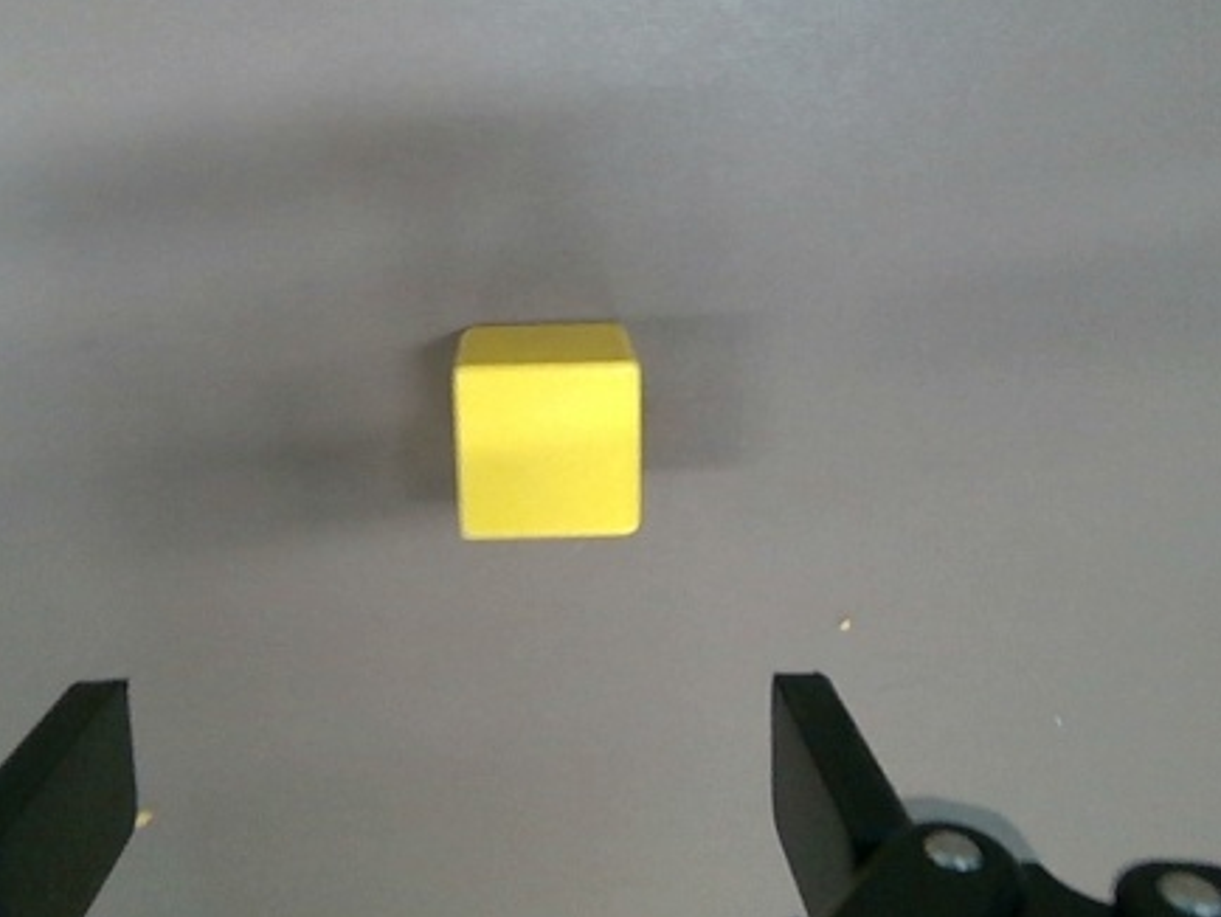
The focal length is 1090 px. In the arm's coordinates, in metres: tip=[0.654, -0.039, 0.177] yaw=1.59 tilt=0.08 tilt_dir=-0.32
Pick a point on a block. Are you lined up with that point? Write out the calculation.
Block: pixel (547, 428)
Where the gripper would land: (491, 431)
Error right in the image ~ 0.015 m
Error up in the image ~ 0.000 m
Image right, in the arm's axes = (cos(yaw), sin(yaw)) = (cos(1.59), sin(1.59)) = (-0.019, 1.000)
Image up, in the arm's axes = (-sin(yaw), cos(yaw)) = (-1.000, -0.019)
Move = error right * image right + error up * image up = 0.015 * (-0.019, 1.000) + 0.000 * (-1.000, -0.019) = (0.000, 0.015) m
New position = tip + move = (0.654, -0.039) + (0.000, 0.015) = (0.654, -0.024) m
Distance to move = sqrt(0.000**2 + 0.015**2) = 0.015 m
Lined up (within 0.02 m)? 0.015 < 0.02, so yes
